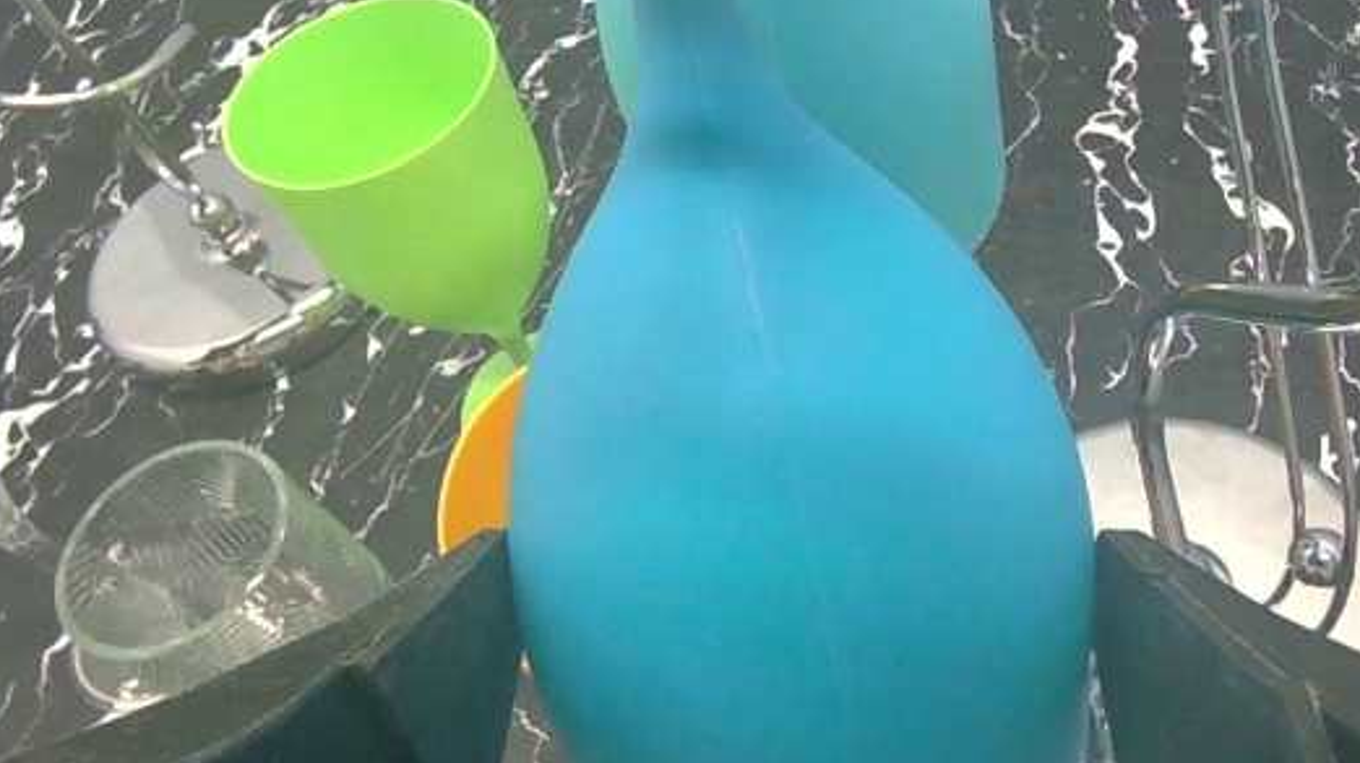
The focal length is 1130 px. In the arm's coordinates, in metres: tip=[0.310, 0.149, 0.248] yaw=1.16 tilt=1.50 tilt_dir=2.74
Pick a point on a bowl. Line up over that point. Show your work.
Bowl: at (803, 553)
Going straight down, the gripper lands at: (768, 540)
Error right in the image: about 0.010 m
Error up in the image: about -0.021 m
Image right, in the arm's axes = (cos(yaw), sin(yaw)) = (cos(1.16), sin(1.16)) = (0.399, 0.917)
Image up, in the arm's axes = (-sin(yaw), cos(yaw)) = (-0.917, 0.399)
Move = error right * image right + error up * image up = 0.010 * (0.399, 0.917) + (-0.021) * (-0.917, 0.399) = (0.023, 0.001) m
Target = tip + move = (0.310, 0.149) + (0.023, 0.001) = (0.333, 0.150) m
Distance to move = sqrt(0.023^2 + 0.001^2) = 0.023 m
Already lined up (within 0.02 m)? 0.023 >= 0.02, so no
